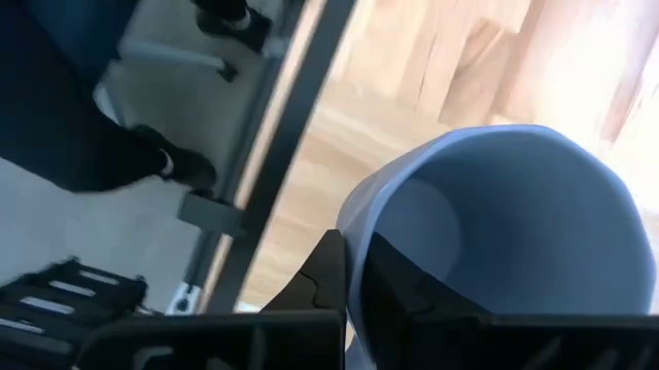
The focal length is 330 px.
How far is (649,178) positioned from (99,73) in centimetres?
81.5

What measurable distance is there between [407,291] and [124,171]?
67.0cm

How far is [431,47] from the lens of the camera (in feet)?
1.012

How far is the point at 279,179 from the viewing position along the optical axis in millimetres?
267

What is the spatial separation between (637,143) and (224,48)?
101.3 centimetres

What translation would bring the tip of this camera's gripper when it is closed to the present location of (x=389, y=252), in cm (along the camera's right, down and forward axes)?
(0.5, -0.2, -2.1)

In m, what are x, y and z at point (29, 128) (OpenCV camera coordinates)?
(-0.434, -0.085, 0.476)

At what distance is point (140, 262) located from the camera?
1000mm

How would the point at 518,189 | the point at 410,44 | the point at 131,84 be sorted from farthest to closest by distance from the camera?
the point at 131,84
the point at 410,44
the point at 518,189

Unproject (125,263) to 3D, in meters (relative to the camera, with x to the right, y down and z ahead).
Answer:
(-0.616, 0.228, 0.996)

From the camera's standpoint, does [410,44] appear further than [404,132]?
Yes

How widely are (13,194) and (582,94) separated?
131.8 cm

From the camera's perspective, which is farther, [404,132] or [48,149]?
[48,149]

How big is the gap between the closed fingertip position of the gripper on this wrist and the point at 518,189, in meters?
0.066

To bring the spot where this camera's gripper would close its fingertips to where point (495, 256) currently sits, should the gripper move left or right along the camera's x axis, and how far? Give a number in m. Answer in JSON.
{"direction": "right", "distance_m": 0.062}

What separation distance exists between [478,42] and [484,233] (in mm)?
240

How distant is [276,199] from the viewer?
0.263m

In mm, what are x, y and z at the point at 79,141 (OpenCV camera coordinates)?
(-386, -72, 510)

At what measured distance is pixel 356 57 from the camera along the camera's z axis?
0.988 ft

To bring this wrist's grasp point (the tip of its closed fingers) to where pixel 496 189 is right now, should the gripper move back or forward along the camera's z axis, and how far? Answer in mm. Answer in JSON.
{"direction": "forward", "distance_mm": 25}

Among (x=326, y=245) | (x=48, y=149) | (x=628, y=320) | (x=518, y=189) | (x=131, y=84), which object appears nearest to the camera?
(x=628, y=320)

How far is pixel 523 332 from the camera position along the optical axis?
0.035 metres

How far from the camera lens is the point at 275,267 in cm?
26.6

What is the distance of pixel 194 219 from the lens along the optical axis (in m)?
0.292

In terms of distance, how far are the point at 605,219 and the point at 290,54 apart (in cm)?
26.0

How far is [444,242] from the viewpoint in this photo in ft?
0.524

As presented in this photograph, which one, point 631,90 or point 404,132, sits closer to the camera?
point 404,132
